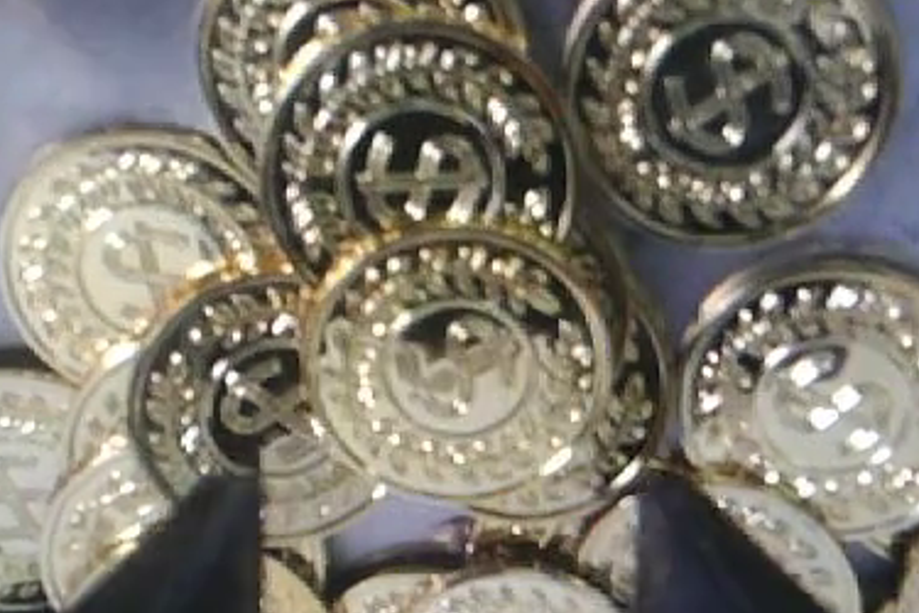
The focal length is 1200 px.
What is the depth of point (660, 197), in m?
0.131
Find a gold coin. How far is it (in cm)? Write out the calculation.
Location: (733, 60)
Endpoints: (579, 119), (892, 38)
Span in pixels = sqrt((892 - 579)**2 + (119 - 38)**2) = 323 px
Physical span ~ 3.2 cm
Depth = focal length * physical span / span in pixels = 1200 * 3.2 / 323 = 11.9 cm
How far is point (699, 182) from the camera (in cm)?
12.9
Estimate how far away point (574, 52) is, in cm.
12.6
